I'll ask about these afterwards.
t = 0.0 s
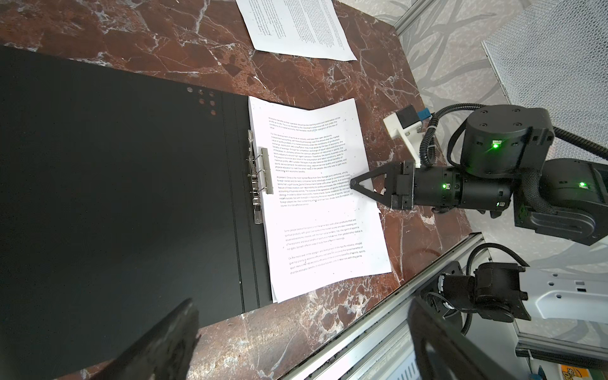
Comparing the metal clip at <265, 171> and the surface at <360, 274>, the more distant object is the surface at <360, 274>.
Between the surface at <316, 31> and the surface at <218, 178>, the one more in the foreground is the surface at <218, 178>.
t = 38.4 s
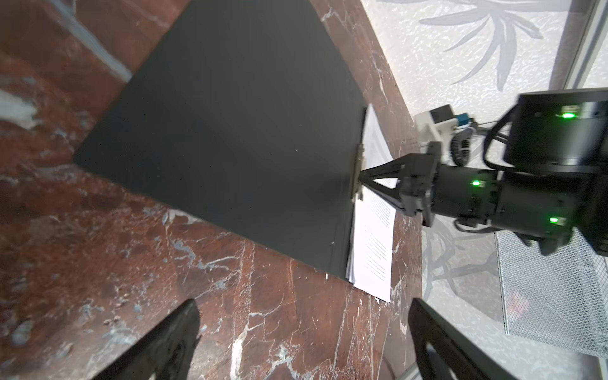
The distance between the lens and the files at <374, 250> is 408 mm.
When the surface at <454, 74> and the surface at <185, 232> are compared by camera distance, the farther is the surface at <454, 74>.
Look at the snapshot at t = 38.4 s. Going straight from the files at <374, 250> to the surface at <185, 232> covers 348 mm.
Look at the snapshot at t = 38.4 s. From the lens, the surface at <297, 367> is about 228 mm away.
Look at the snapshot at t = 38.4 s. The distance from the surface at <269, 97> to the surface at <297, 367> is 270 mm.
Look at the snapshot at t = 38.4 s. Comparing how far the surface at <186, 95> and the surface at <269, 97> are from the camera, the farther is the surface at <269, 97>.
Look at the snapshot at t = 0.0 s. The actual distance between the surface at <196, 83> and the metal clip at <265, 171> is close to 163 mm.
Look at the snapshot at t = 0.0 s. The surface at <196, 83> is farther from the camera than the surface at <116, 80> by 56 mm.
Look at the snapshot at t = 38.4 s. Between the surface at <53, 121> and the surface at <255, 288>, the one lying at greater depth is the surface at <255, 288>.
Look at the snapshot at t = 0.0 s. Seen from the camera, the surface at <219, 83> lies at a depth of 342 mm.
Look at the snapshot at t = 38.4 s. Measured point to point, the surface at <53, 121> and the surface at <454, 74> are 813 mm apart.
